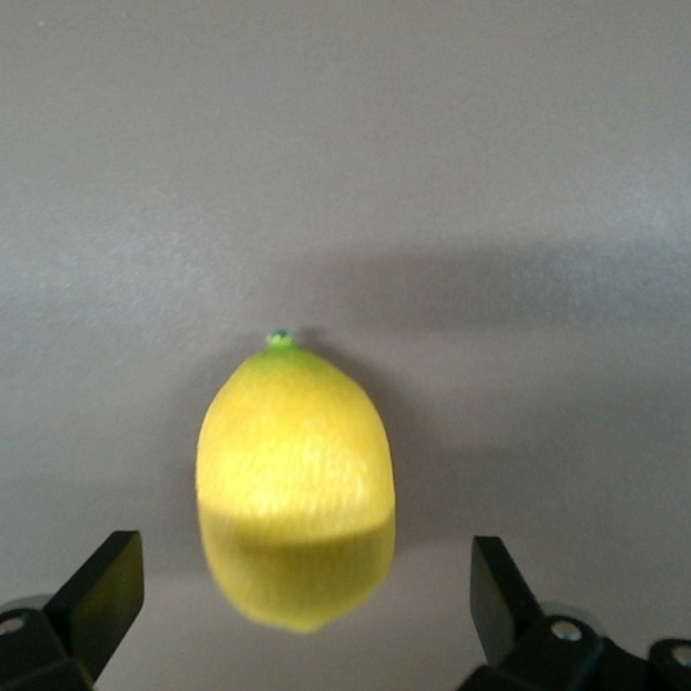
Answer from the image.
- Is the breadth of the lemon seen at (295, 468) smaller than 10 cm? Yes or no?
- Yes
